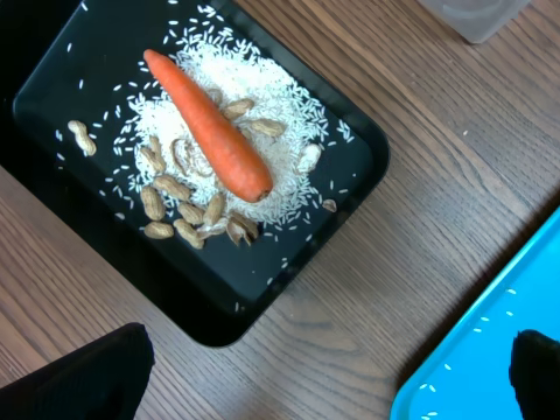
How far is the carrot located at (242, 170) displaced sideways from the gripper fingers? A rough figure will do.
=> 6cm left
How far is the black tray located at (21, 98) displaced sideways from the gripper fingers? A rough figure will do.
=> 24cm left
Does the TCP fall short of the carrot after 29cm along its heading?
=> no
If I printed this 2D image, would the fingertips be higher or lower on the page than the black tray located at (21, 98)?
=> lower
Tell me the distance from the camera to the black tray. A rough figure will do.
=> roughly 29cm
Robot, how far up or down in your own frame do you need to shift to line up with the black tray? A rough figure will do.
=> 2cm up
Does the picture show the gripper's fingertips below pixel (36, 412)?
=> no
